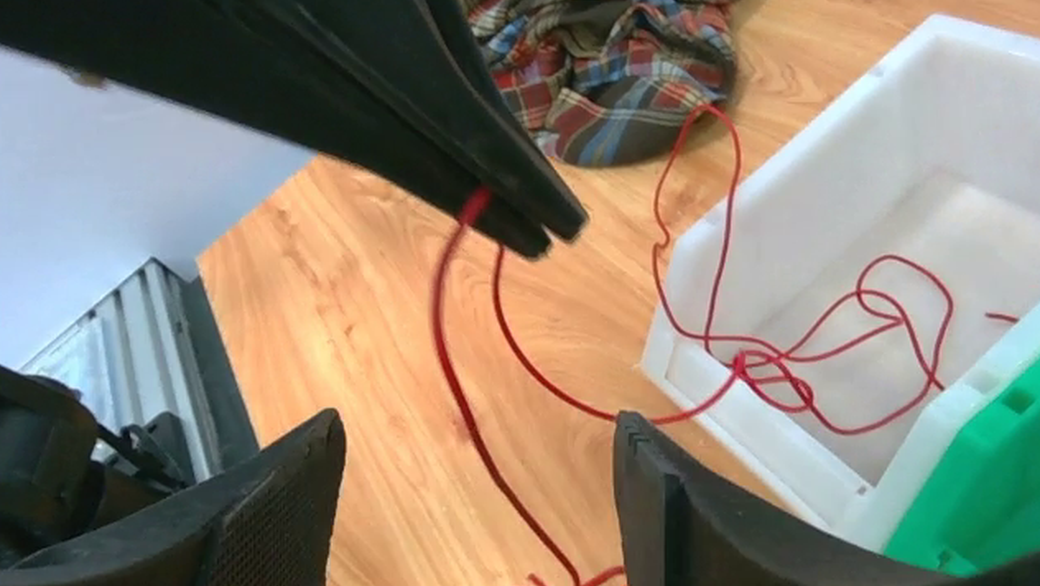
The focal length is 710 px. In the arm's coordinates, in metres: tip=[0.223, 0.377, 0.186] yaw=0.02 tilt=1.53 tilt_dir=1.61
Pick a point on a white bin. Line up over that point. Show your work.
White bin: at (993, 160)
Going straight down, the gripper lands at: (480, 429)
Error right in the picture ≈ 0.164 m
Error up in the picture ≈ 0.164 m
Picture right, in the arm's axes = (cos(yaw), sin(yaw)) = (cos(0.02), sin(0.02)) = (1.000, 0.020)
Picture up, in the arm's axes = (-sin(yaw), cos(yaw)) = (-0.020, 1.000)
Move = error right × picture right + error up × picture up = 0.164 × (1.000, 0.020) + 0.164 × (-0.020, 1.000) = (0.161, 0.167) m
Goal = tip + move = (0.223, 0.377) + (0.161, 0.167) = (0.384, 0.544) m
Distance to move = √(0.161² + 0.167²) = 0.232 m
Lined up to begin with (within 0.02 m)? 0.232 ≥ 0.02, so no
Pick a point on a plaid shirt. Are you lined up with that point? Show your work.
Plaid shirt: at (594, 18)
Going straight down, the gripper lands at: (480, 429)
Error right in the picture ≈ 0.014 m
Error up in the picture ≈ 0.346 m
Picture right, in the arm's axes = (cos(yaw), sin(yaw)) = (cos(0.02), sin(0.02)) = (1.000, 0.020)
Picture up, in the arm's axes = (-sin(yaw), cos(yaw)) = (-0.020, 1.000)
Move = error right × picture right + error up × picture up = 0.014 × (1.000, 0.020) + 0.346 × (-0.020, 1.000) = (0.007, 0.346) m
Goal = tip + move = (0.223, 0.377) + (0.007, 0.346) = (0.230, 0.723) m
Distance to move = √(0.007² + 0.346²) = 0.346 m
Lined up (within 0.02 m)? 0.346 ≥ 0.02, so no
